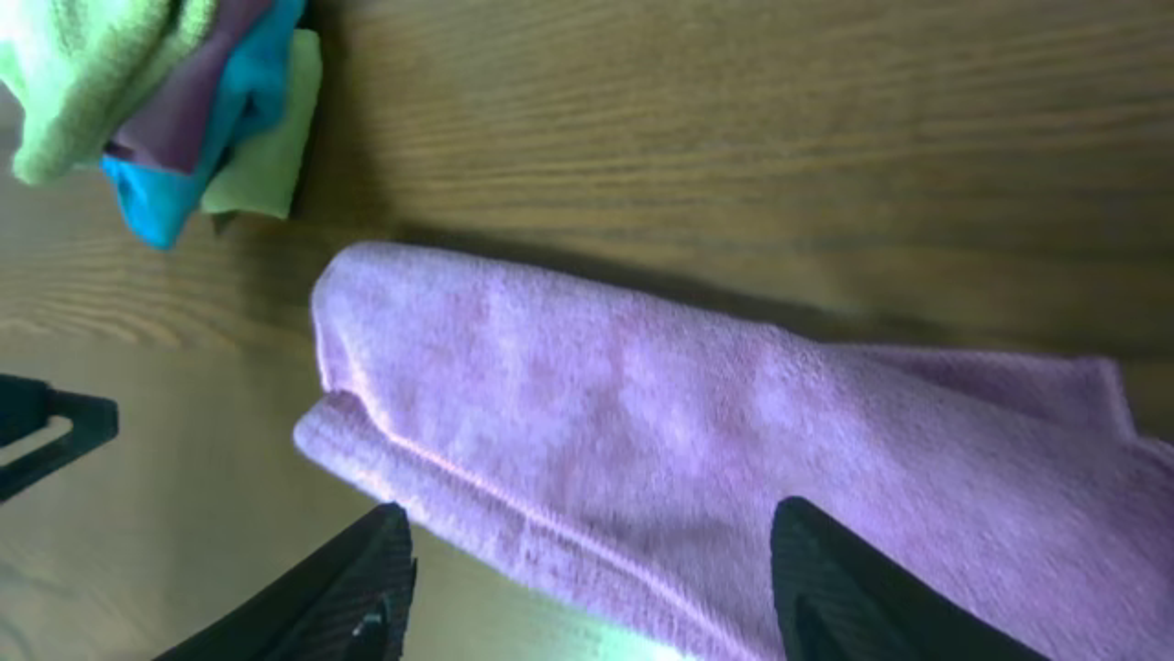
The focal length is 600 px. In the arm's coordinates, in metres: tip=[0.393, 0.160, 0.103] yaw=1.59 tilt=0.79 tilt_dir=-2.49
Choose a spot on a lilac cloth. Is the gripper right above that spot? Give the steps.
Lilac cloth: at (589, 423)
Going straight down, the gripper lands at: (751, 497)
Gap right in the picture ≈ -0.054 m
Gap up in the picture ≈ 0.023 m
Picture right, in the arm's axes = (cos(yaw), sin(yaw)) = (cos(1.59), sin(1.59)) = (-0.019, 1.000)
Picture up, in the arm's axes = (-sin(yaw), cos(yaw)) = (-1.000, -0.019)
Move = gap right × picture right + gap up × picture up = -0.054 × (-0.019, 1.000) + 0.023 × (-1.000, -0.019) = (-0.022, -0.054) m
Goal = tip + move = (0.393, 0.160) + (-0.022, -0.054) = (0.371, 0.106) m
Distance to move = √((-0.022)² + (-0.054)²) = 0.058 m
Lined up (within 0.02 m)? 0.058 ≥ 0.02, so no
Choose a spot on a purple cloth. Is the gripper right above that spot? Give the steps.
Purple cloth: at (156, 140)
Going straight down, the gripper lands at: (751, 497)
Gap right in the picture ≈ -0.272 m
Gap up in the picture ≈ 0.162 m
Picture right, in the arm's axes = (cos(yaw), sin(yaw)) = (cos(1.59), sin(1.59)) = (-0.019, 1.000)
Picture up, in the arm's axes = (-sin(yaw), cos(yaw)) = (-1.000, -0.019)
Move = gap right × picture right + gap up × picture up = -0.272 × (-0.019, 1.000) + 0.162 × (-1.000, -0.019) = (-0.157, -0.275) m
Goal = tip + move = (0.393, 0.160) + (-0.157, -0.275) = (0.236, -0.115) m
Distance to move = √((-0.157)² + (-0.275)²) = 0.317 m
Lined up (within 0.02 m)? 0.317 ≥ 0.02, so no
